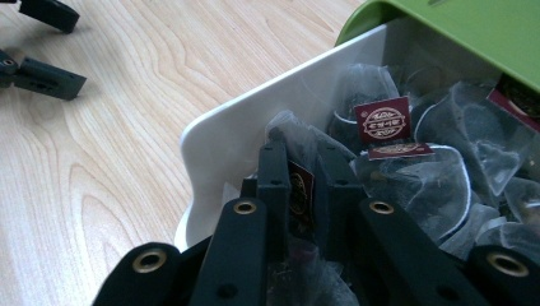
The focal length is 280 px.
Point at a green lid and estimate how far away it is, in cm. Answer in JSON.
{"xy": [493, 26], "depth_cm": 10.1}
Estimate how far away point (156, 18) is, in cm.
30.1
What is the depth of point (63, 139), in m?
0.21
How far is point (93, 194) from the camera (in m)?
0.19
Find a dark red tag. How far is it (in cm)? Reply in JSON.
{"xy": [383, 117], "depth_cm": 11.0}
